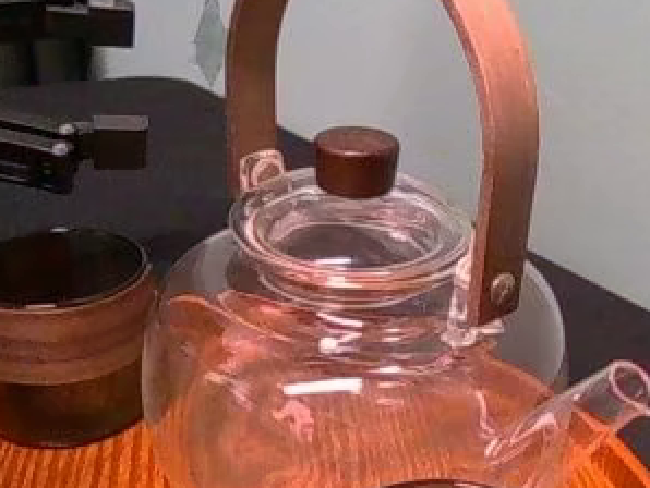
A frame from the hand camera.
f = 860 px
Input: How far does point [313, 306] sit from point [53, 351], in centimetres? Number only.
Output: 10.7
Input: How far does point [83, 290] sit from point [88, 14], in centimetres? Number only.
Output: 11.4
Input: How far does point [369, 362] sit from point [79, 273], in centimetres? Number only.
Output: 16.1
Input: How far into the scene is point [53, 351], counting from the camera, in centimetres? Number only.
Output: 30.9
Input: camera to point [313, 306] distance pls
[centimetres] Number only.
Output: 25.6
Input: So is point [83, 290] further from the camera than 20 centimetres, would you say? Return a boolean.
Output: True
